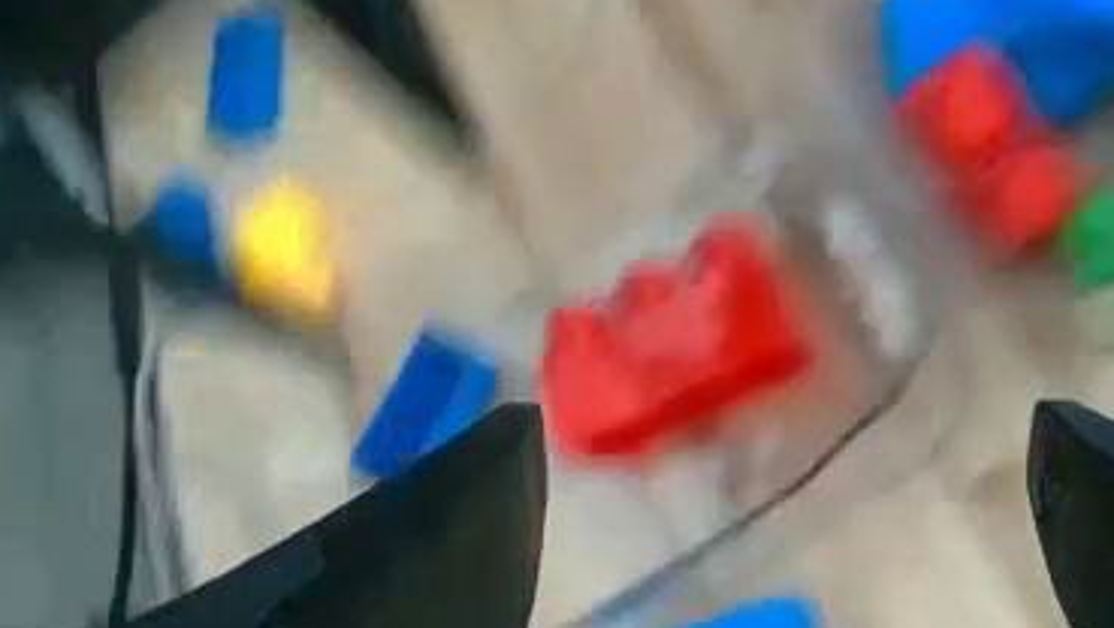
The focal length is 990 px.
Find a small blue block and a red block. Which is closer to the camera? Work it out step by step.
Small blue block: at (249, 43), depth ~ 54.6 cm
Red block: at (665, 351), depth ~ 34.5 cm
Compare the depths: 34.5 < 54.6
Closer to the camera: red block
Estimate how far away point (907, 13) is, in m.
0.343
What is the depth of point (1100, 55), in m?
0.302
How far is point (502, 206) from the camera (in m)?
0.445
